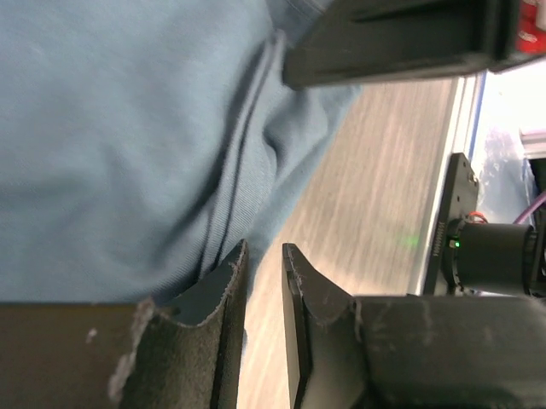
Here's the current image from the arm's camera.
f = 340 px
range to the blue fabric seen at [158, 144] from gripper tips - 6.3 cm
